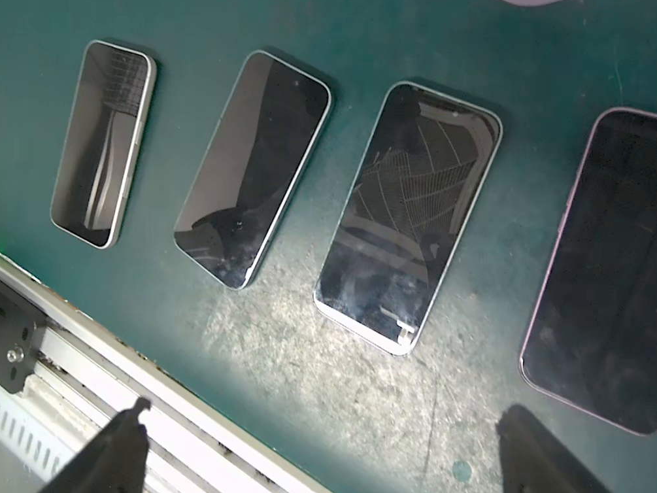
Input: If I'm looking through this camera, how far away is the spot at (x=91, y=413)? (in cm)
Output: 37.3 centimeters.
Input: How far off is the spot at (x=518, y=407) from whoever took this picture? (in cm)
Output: 26.3 centimeters.
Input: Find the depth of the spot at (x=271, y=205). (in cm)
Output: 29.8 centimeters.
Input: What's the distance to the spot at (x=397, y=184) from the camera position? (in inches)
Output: 10.6 inches.
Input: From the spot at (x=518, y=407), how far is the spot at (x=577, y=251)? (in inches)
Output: 3.5 inches.
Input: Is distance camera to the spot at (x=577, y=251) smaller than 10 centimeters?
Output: No.
